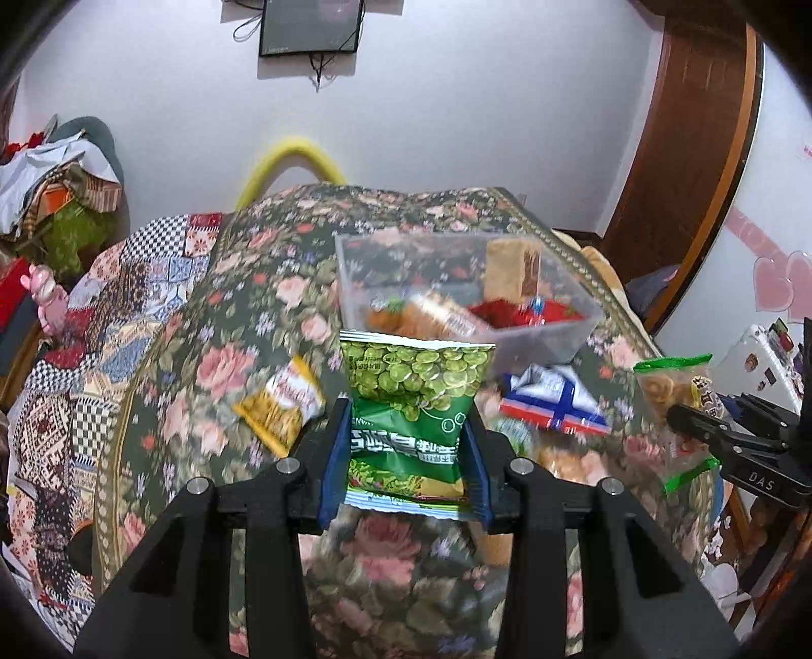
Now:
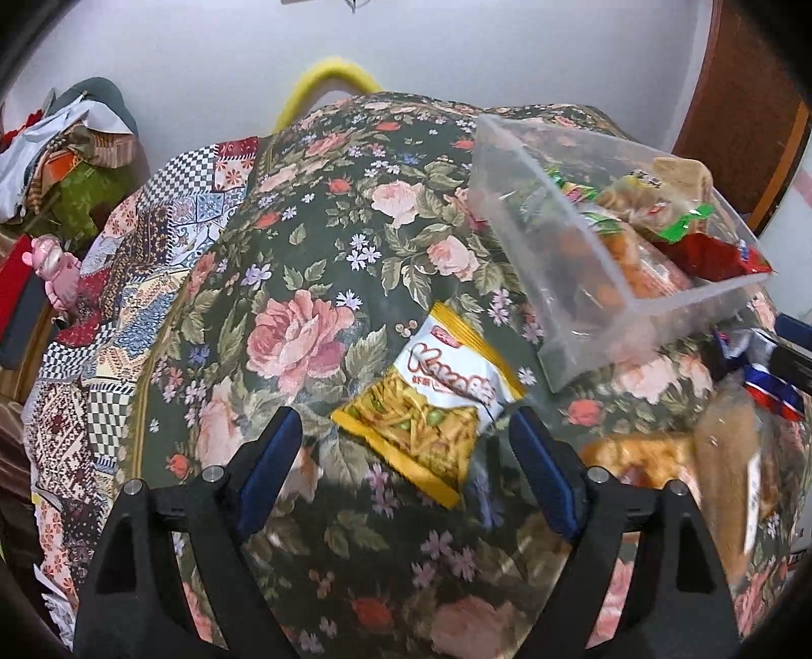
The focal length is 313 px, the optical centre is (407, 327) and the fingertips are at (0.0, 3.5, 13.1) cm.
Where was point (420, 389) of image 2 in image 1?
[276, 397]
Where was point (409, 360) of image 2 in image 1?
[273, 382]
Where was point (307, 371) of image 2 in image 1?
[226, 387]
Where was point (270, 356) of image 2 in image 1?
[208, 377]
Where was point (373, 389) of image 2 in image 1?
[254, 396]
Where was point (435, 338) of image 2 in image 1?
[287, 372]
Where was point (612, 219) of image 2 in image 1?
[403, 302]
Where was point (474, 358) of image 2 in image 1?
[303, 383]
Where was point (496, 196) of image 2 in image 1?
[344, 290]
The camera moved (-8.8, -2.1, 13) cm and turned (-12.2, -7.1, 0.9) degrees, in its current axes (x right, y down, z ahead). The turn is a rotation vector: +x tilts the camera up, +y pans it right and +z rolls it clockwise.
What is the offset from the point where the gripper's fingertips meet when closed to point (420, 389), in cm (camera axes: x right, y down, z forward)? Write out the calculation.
Match in image 1: (276, 397)
Lens distortion: too large to triangulate
Depth ≈ 14.1 cm
Right of the camera = (x - centre x) * depth / focal length = (420 - 407) * 14.1 / 313 = 0.6 cm
Down from the camera = (y - centre y) * depth / focal length = (389 - 327) * 14.1 / 313 = 2.8 cm
Offset = (right, down, depth) - fingertips = (0.6, 2.8, 14.1) - (0.0, 3.5, 13.1) = (0.6, -0.7, 1.0) cm
Would closing now pinch that exact spot? maybe
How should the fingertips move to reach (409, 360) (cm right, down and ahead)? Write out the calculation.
Match in image 1: (273, 382)
Lens distortion: too large to triangulate
Depth ≈ 14.7 cm
Right of the camera = (x - centre x) * depth / focal length = (409 - 407) * 14.7 / 313 = 0.1 cm
Down from the camera = (y - centre y) * depth / focal length = (360 - 327) * 14.7 / 313 = 1.5 cm
Offset = (right, down, depth) - fingertips = (0.1, 1.5, 14.7) - (0.0, 3.5, 13.1) = (0.1, -2.0, 1.6) cm
Would closing now pinch that exact spot? no
